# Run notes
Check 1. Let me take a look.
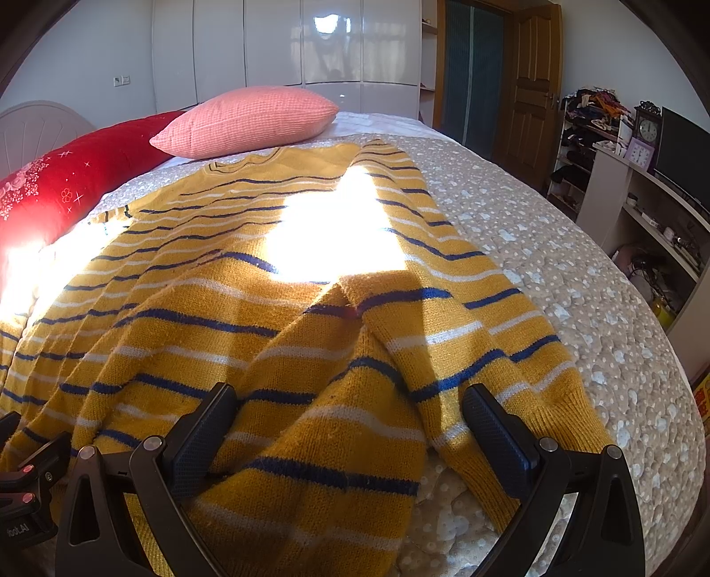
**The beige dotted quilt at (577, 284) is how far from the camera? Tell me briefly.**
20.8 centimeters, roughly.

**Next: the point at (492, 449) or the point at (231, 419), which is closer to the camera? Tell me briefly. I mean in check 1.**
Closer: the point at (492, 449)

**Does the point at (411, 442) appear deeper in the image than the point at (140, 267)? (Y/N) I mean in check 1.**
N

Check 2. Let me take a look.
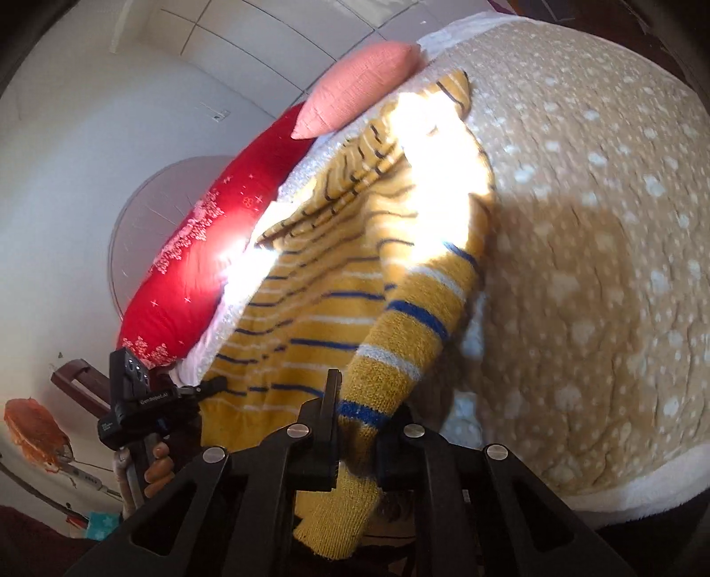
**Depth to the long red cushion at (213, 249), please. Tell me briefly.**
I'd estimate 67.0 centimeters.

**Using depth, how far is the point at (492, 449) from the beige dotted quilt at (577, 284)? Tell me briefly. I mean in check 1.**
23.6 centimeters

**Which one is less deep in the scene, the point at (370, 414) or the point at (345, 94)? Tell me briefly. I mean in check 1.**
That would be the point at (370, 414).

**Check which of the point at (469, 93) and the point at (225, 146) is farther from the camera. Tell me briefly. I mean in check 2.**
The point at (225, 146) sits farther back.

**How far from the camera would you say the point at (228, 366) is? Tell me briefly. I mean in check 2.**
The camera is 29.8 centimeters from the point at (228, 366).

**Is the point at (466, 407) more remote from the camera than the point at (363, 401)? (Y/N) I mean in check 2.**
Y

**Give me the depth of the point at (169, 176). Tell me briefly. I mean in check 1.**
About 43.5 centimeters from the camera.

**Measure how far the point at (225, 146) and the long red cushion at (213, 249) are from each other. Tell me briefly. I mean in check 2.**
Just about 173.5 centimeters.

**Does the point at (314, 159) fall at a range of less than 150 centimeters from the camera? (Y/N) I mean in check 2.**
Y

